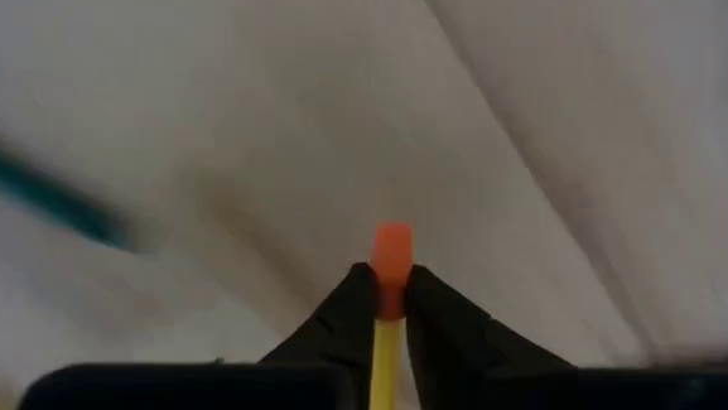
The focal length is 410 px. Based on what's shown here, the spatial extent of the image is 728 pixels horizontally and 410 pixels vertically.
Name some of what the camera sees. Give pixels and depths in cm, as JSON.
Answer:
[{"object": "yellow pencil", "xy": [385, 352], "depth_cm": 10.0}]

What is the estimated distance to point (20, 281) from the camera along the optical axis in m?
0.121

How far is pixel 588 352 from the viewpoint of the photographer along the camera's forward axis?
0.496 ft

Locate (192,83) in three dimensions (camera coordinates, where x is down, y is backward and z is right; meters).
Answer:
(-0.033, -0.111, -0.047)

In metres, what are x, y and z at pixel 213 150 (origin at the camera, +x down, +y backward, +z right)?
(-0.015, -0.116, -0.043)

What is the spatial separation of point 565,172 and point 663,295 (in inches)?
2.55

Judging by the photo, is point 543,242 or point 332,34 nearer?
point 332,34

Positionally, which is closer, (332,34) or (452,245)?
(332,34)

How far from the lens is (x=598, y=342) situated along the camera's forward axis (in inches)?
5.92

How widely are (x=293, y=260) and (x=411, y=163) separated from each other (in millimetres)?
48

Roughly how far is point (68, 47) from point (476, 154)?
116 millimetres

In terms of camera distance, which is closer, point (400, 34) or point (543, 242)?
point (400, 34)

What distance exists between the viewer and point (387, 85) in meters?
0.116

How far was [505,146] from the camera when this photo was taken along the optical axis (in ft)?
0.411

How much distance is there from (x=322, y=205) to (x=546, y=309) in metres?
0.088

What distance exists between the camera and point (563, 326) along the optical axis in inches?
5.77

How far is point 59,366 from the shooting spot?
0.130m

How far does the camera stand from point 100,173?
11.5 cm
